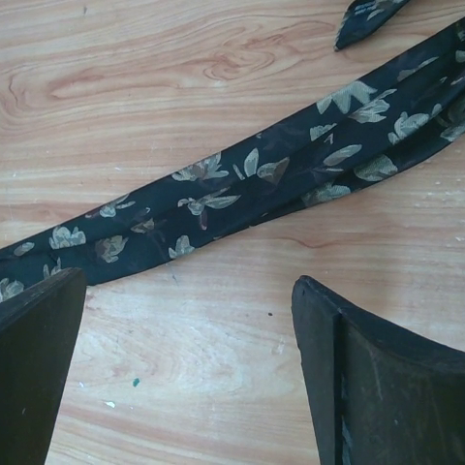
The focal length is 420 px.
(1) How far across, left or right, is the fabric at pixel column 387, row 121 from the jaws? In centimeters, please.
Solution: 10.0 to the right
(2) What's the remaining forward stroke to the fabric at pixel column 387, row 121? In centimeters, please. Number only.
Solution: 9.7
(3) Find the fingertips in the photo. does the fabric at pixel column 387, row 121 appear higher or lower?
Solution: higher
